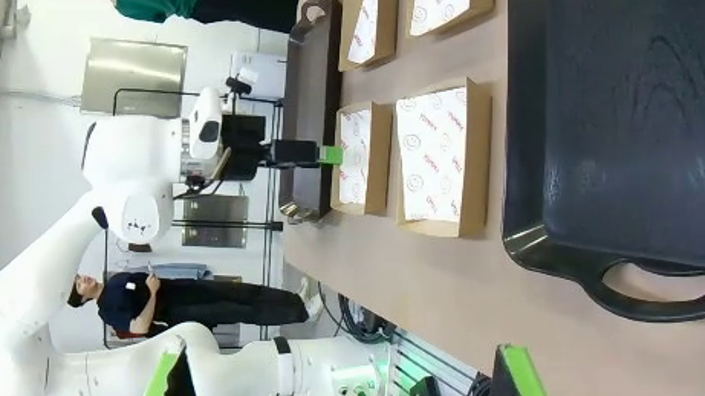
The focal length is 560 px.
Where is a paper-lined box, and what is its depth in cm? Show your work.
Position in the image: (364, 124)
Edge pixels: (358, 214), (365, 104)
Size in the image = sqrt((365 - 358)^2 + (214 - 104)^2) = 110 px
Real size ≈ 14.6 cm
Depth = focal length * real size / size in the image = 560 * 14.6 / 110 = 74.3 cm
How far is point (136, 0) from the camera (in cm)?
255.6
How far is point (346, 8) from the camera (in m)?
0.818
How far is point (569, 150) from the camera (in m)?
0.378
